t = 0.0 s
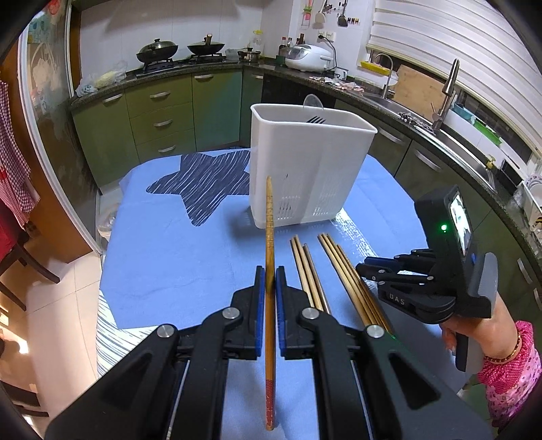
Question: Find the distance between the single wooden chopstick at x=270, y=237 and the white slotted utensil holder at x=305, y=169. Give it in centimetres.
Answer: 11.3 cm.

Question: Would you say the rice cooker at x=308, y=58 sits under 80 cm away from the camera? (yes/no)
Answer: No.

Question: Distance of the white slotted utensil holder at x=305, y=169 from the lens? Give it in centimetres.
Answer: 22.6 cm.

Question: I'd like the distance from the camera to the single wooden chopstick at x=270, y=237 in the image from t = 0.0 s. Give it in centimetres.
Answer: 14.7 cm.

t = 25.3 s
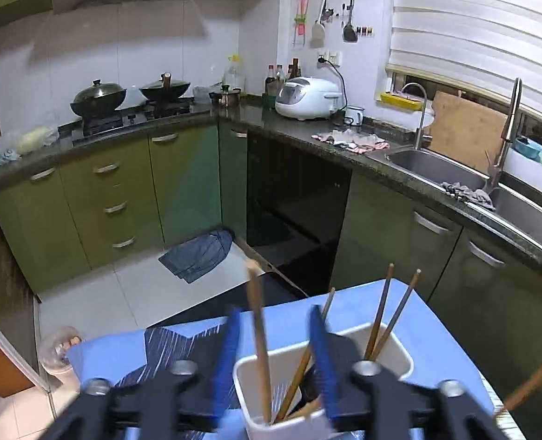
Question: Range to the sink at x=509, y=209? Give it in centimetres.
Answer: 68.6 cm.

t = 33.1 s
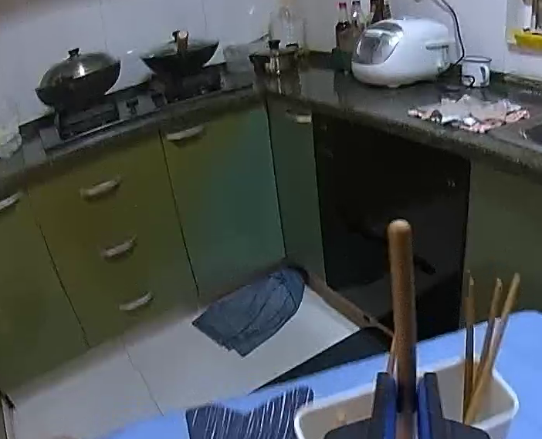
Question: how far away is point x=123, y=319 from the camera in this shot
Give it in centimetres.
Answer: 168.4 cm.

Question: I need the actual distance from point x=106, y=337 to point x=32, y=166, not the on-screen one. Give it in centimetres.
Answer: 69.2 cm.

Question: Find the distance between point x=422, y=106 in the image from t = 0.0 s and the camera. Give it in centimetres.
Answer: 82.1 cm.

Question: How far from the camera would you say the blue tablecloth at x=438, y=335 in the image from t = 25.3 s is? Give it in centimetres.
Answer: 39.8 cm.

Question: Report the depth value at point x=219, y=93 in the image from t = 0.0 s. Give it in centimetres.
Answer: 131.7 cm.

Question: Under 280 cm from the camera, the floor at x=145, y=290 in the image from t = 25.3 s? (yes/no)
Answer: Yes.

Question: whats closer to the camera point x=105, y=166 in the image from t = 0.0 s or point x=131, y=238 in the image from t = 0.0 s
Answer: Point x=131, y=238 in the image from t = 0.0 s.

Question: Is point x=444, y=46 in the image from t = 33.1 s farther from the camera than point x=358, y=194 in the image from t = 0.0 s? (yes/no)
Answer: Yes.

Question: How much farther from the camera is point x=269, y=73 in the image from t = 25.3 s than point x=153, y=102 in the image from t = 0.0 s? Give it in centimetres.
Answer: 61.1 cm.

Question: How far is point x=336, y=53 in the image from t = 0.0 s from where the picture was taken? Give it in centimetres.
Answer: 112.7 cm.

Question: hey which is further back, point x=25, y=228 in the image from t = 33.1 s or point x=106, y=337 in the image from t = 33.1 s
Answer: Point x=106, y=337 in the image from t = 33.1 s.

